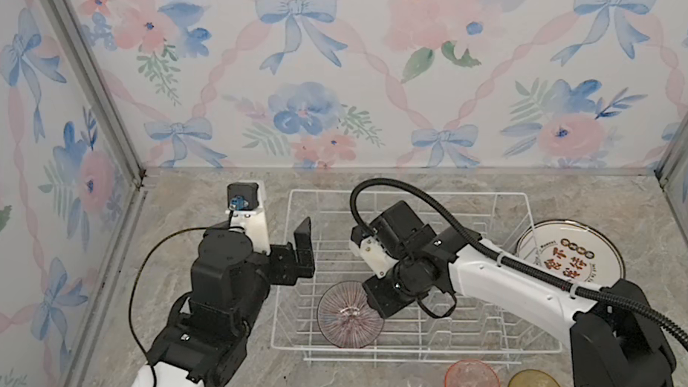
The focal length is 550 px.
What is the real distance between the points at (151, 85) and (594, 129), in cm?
91.1
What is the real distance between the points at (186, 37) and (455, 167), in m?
0.622
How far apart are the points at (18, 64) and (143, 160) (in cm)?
39.0
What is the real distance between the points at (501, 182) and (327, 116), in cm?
40.3
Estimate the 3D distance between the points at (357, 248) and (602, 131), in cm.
65.0
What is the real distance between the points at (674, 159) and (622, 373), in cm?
84.0
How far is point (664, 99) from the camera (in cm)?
111.7
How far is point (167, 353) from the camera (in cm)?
55.6
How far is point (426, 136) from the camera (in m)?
1.199
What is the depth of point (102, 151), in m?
1.144
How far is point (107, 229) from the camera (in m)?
1.159
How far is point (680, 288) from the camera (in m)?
1.038
